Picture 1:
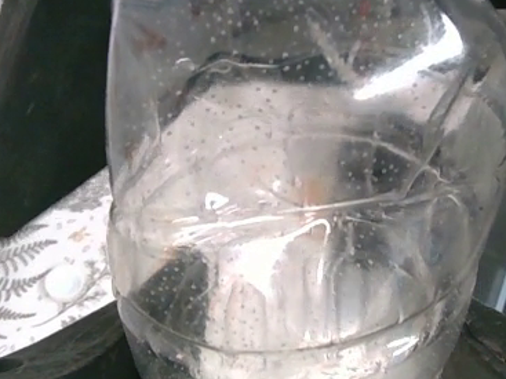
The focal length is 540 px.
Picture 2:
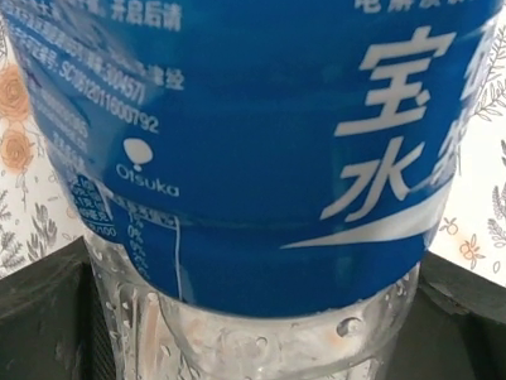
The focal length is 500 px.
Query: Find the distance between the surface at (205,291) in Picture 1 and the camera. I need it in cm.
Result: About 6.9 centimeters
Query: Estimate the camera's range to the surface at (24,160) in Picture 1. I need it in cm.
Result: About 9.2 centimeters
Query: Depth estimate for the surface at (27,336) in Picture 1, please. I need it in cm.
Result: About 46.3 centimeters
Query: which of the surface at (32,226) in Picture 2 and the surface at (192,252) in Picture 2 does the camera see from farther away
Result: The surface at (32,226) in Picture 2
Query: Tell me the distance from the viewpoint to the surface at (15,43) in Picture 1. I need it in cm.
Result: About 8.9 centimeters
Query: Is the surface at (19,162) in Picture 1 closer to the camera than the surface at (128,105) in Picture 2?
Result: No
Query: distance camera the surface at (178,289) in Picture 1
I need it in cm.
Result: About 7.2 centimeters
